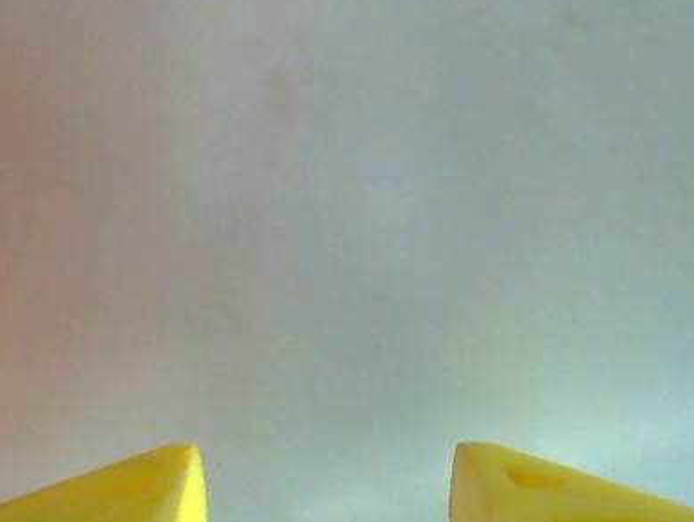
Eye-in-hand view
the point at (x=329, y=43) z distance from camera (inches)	4.1
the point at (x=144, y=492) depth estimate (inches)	3.0
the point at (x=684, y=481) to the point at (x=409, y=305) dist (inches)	2.1
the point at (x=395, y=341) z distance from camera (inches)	4.5
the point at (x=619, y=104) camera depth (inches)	4.1
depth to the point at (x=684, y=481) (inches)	4.7
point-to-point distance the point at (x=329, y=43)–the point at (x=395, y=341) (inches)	1.9
